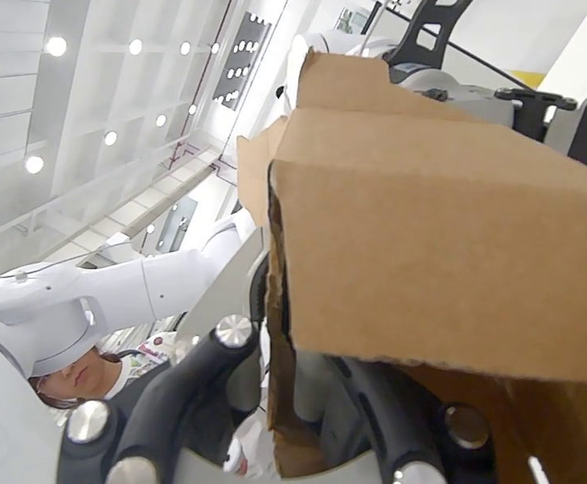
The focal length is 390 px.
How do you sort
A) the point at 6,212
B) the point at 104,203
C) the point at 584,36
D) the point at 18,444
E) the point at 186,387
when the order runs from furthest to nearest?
1. the point at 104,203
2. the point at 6,212
3. the point at 584,36
4. the point at 18,444
5. the point at 186,387

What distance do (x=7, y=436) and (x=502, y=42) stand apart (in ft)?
8.351

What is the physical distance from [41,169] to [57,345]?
584.8 centimetres

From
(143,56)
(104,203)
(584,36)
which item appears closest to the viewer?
(584,36)

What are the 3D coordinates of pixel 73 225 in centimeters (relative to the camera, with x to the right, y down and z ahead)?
(-363.2, -26.9, 613.4)

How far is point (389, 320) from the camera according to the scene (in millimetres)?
69

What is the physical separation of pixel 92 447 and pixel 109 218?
7256mm

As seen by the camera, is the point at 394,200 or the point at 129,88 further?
the point at 129,88

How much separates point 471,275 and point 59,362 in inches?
22.06

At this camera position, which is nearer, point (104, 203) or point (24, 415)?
point (24, 415)

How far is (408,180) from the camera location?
0.269ft

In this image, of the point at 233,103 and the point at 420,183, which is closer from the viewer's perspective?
the point at 420,183

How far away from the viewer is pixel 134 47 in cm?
551.6

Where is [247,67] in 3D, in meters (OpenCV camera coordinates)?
(-0.898, -3.192, 6.786)

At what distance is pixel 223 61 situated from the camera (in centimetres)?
692.6

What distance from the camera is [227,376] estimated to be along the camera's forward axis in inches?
3.19

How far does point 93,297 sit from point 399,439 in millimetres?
512

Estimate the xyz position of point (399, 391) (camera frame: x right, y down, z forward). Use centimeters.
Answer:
(1.9, 2.8, 7.3)

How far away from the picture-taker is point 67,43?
14.684 feet

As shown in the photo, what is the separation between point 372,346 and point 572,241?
4.6cm

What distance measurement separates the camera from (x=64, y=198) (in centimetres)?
579.3

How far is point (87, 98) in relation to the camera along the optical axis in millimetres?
5282

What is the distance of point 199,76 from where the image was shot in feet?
23.231
